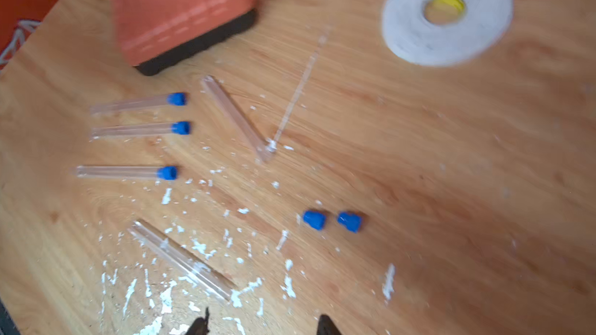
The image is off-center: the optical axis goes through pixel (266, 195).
Express the location of the blue stopper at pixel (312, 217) relative to the camera as a 3D vector in centimetres, with the axes being x right, y down, z forward.
Answer:
(4.9, 2.5, 24.1)
where's the test tube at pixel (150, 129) relative to the fingertips? xyz in centimetres, axes x right, y down, z forward
Answer:
(-15.6, -12.9, 24.4)
